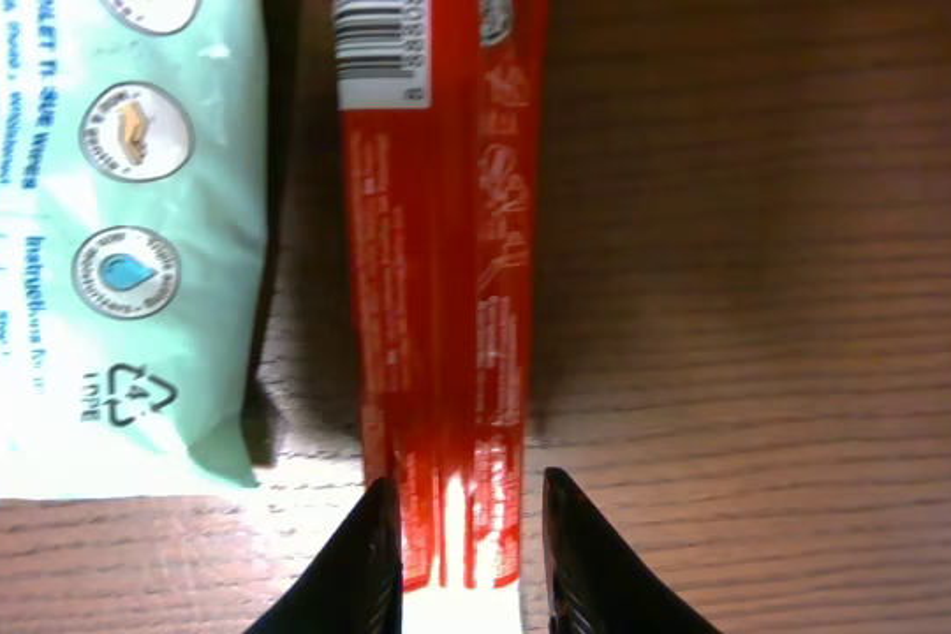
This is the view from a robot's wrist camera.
How much farther forward along the gripper's pointing direction is the red packet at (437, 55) than the fingertips?
approx. 1.0 centimeters
Please tell me how far I should go up or down in the end effector's frame to center on the red packet.
up 7.1 centimeters
